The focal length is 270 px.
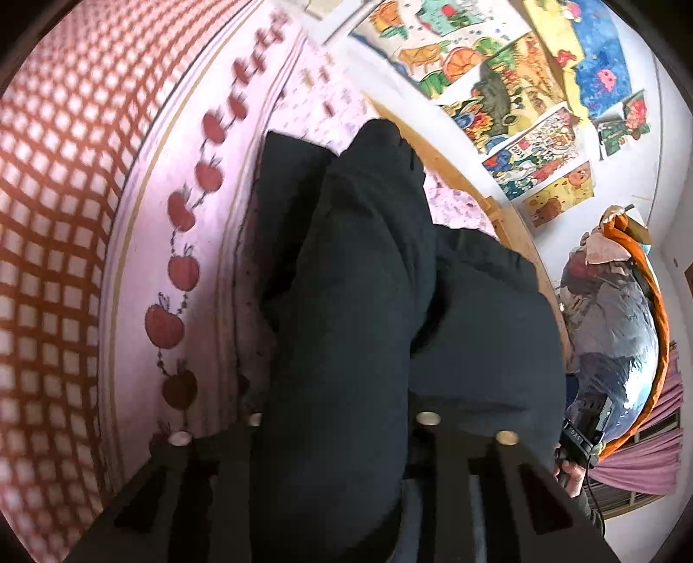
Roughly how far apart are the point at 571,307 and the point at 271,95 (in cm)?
84.0

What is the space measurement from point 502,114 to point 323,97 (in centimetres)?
59.9

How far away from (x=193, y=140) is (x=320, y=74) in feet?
0.574

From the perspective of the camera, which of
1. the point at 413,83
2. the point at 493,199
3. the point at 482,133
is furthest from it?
the point at 493,199

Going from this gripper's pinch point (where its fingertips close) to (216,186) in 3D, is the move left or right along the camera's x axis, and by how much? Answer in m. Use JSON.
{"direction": "left", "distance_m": 0.057}

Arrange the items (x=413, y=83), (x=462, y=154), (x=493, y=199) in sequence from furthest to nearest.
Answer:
(x=493, y=199), (x=462, y=154), (x=413, y=83)

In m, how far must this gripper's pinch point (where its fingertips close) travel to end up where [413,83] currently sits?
0.606

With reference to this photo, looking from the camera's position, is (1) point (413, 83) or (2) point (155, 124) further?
(1) point (413, 83)

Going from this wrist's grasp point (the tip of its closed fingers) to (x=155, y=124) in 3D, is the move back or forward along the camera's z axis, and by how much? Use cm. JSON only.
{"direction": "back", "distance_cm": 6.2}

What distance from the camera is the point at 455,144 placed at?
577 mm

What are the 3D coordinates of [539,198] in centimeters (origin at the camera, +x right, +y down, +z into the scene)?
(75.7, -39.4, 76.5)

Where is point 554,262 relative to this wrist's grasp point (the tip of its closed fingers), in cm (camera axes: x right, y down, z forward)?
(118.8, -25.5, 100.8)

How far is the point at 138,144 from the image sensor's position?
65 millimetres

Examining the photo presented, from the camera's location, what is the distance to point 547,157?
1.911 feet

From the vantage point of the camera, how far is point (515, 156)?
1.959 feet

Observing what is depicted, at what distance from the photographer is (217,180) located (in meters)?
0.105

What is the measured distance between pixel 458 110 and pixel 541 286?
0.541 metres

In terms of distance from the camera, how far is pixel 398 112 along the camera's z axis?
1.616ft

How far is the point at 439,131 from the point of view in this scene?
0.541 metres

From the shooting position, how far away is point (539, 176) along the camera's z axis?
2.169ft

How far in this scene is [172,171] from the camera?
82mm

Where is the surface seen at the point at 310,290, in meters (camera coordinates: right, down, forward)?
(-0.010, -0.003, 0.084)

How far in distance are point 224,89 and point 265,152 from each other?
0.147 ft

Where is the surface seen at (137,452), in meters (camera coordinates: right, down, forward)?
(-0.072, 0.053, 0.062)

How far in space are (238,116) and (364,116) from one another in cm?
21.4

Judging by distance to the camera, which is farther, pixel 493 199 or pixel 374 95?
pixel 493 199

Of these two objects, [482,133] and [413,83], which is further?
[482,133]
